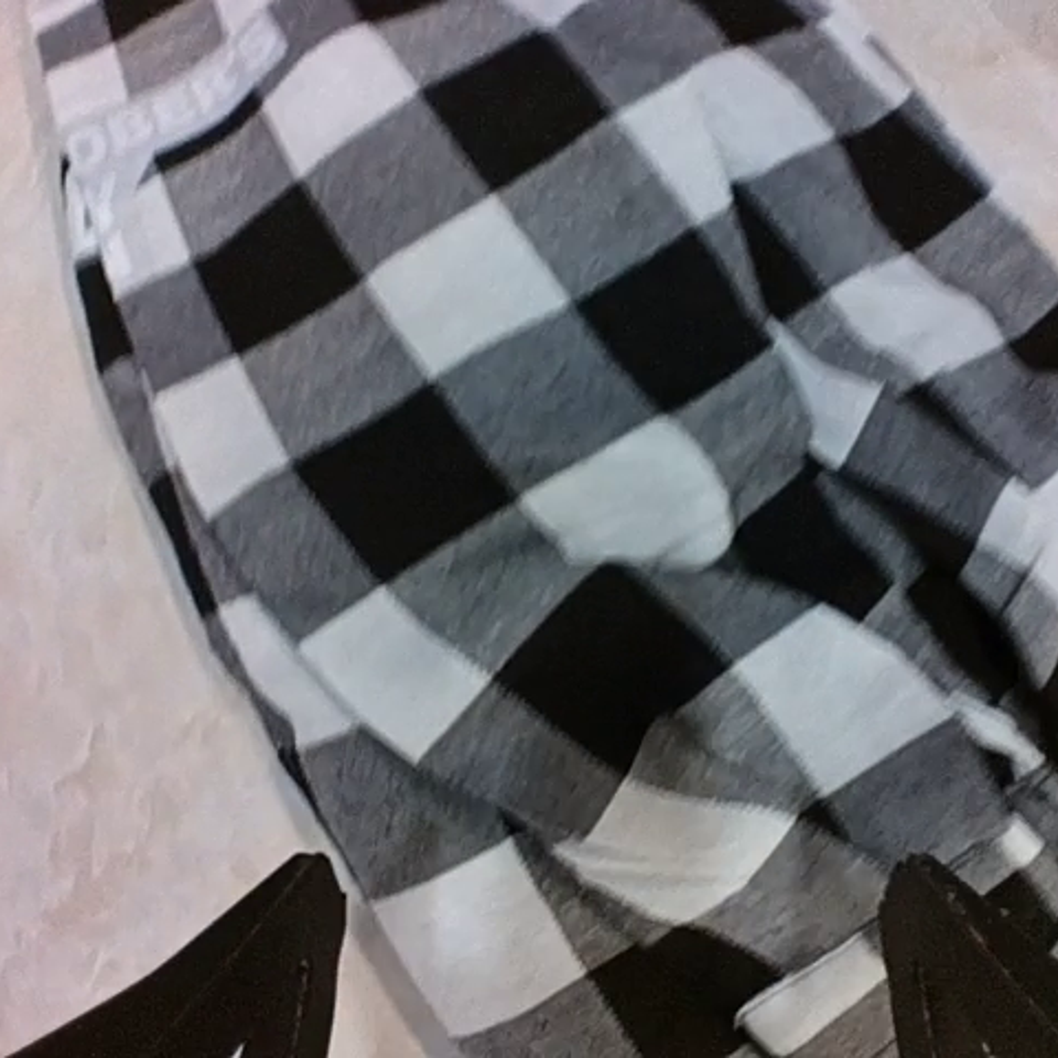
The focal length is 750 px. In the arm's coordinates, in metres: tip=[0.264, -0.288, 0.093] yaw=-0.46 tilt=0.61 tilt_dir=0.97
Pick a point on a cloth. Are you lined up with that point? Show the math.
Cloth: at (682, 523)
Where the gripper would land if it went straight down: (583, 806)
Error right in the picture ≈ 0.022 m
Error up in the picture ≈ 0.063 m
Picture right, in the arm's axes = (cos(yaw), sin(yaw)) = (cos(-0.46), sin(-0.46)) = (0.896, -0.444)
Picture up, in the arm's axes = (-sin(yaw), cos(yaw)) = (0.444, 0.896)
Move = error right · picture right + error up · picture up = 0.022 · (0.896, -0.444) + 0.063 · (0.444, 0.896) = (0.048, 0.047) m
Goal = tip + move = (0.264, -0.288) + (0.048, 0.047) = (0.312, -0.241) m
Length of the move = √(0.048² + 0.047²) = 0.067 m
Lined up (within 0.02 m)? 0.067 ≥ 0.02, so no
